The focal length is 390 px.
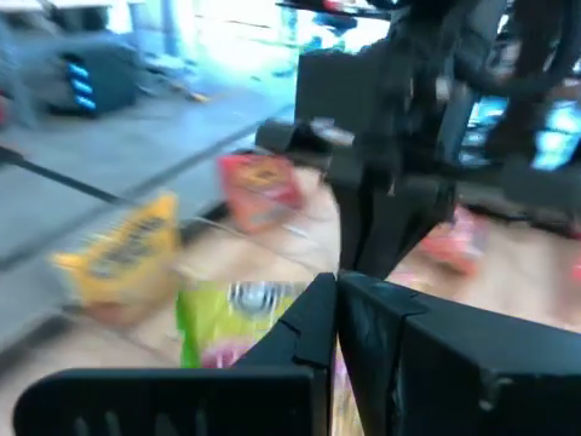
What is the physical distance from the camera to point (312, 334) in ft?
0.23

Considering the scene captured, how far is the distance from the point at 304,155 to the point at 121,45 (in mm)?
3322

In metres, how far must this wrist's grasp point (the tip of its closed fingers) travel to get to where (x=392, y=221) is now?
0.11

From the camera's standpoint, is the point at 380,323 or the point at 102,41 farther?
the point at 102,41

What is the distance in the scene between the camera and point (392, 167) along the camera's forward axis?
0.20 m

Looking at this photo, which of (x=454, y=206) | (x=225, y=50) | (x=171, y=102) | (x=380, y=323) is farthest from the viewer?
(x=225, y=50)

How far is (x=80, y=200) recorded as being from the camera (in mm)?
2098

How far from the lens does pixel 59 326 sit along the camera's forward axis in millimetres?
413

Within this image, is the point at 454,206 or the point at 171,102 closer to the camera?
the point at 454,206

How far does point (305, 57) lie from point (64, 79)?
137.15 inches

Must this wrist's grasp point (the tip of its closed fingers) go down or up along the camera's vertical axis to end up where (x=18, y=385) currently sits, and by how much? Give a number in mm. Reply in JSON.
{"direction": "down", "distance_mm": 137}

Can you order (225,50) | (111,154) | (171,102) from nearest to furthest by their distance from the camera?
(111,154)
(171,102)
(225,50)

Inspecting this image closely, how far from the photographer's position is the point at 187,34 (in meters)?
4.10

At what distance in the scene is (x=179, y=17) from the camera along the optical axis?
3.98 meters

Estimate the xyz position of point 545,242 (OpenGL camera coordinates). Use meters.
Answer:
(0.408, -0.040, -0.614)

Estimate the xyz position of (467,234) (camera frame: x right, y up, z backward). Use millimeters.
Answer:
(252, -23, -549)

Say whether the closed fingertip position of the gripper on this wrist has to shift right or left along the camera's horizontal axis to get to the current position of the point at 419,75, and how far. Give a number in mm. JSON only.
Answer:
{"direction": "right", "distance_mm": 45}

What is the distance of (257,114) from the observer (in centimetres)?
336.3

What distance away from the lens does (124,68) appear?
3.09 meters

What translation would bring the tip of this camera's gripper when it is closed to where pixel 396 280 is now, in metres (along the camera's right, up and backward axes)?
(0.113, -0.053, -0.351)

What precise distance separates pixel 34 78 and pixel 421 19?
11.516 feet

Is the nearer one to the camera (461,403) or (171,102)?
(461,403)

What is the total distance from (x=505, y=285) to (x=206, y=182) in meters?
2.00

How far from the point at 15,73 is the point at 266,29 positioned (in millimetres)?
2482

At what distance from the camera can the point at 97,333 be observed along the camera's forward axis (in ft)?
1.38

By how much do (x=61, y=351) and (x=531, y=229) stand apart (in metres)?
0.69

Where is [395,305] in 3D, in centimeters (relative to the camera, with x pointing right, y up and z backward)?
(1.8, -1.5, -6.8)
